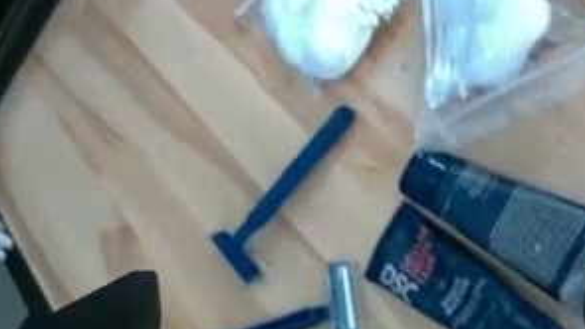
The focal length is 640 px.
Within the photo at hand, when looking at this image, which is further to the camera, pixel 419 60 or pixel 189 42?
pixel 189 42

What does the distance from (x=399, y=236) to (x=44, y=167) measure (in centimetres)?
31.2

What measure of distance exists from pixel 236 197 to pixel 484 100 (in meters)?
0.162

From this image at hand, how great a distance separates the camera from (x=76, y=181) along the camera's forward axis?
487 millimetres

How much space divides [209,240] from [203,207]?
0.022 metres

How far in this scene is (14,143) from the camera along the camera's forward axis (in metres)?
0.541

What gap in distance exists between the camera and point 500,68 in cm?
28.5

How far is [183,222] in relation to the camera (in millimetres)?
418

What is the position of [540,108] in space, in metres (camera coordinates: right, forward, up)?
(0.117, 0.300, 0.026)

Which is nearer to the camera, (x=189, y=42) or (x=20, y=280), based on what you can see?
(x=189, y=42)

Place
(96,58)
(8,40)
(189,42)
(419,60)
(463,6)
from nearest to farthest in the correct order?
(463,6) < (419,60) < (189,42) < (96,58) < (8,40)

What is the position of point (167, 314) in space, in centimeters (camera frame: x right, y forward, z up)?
(-7.9, 41.2, -9.5)

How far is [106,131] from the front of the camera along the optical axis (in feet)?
1.565

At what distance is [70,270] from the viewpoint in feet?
1.552

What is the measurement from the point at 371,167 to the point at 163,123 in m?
0.164

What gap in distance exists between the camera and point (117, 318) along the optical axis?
0.089 m

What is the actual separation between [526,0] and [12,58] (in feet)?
1.409

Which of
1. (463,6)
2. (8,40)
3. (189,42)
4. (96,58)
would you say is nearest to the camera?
(463,6)

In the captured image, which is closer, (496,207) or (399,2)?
(496,207)

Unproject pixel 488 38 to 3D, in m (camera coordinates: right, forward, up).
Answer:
(0.087, 0.284, 0.055)

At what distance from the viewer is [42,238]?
49.8 cm

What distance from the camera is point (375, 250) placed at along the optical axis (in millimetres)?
331

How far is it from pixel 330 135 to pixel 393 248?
7.3cm
